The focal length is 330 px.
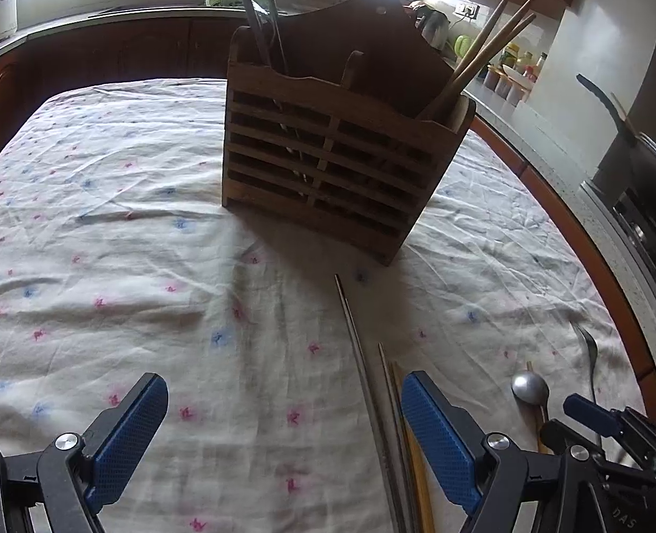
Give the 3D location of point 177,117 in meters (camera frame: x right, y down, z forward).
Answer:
(-0.166, -0.175, 0.319)

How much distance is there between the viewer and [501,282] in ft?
0.927

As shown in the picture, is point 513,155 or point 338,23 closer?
point 338,23

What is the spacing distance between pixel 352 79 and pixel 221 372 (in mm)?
175

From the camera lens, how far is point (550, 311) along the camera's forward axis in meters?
0.281

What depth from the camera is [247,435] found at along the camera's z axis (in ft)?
0.463

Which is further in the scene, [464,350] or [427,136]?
[464,350]

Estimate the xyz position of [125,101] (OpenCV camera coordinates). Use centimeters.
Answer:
(-25.7, -22.7, 33.1)

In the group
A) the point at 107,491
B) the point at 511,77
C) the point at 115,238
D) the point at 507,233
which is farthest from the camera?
the point at 511,77

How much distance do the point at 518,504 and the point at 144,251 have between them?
0.228 meters

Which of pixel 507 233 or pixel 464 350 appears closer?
pixel 464 350

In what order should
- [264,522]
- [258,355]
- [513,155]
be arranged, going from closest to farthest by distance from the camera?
[264,522] → [258,355] → [513,155]

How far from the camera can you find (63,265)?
0.541 ft

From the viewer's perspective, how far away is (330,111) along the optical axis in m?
0.176

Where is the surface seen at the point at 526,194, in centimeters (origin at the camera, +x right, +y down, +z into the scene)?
(33.6, -12.3, 46.4)

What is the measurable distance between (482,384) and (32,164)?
447 millimetres

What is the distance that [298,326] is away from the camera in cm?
19.1

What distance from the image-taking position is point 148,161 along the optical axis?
25.5 centimetres

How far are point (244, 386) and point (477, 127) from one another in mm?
770

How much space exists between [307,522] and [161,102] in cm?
44.5

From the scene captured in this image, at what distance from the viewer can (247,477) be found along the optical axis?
0.127 meters

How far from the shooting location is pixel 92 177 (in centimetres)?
22.4

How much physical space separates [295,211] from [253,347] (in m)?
0.107
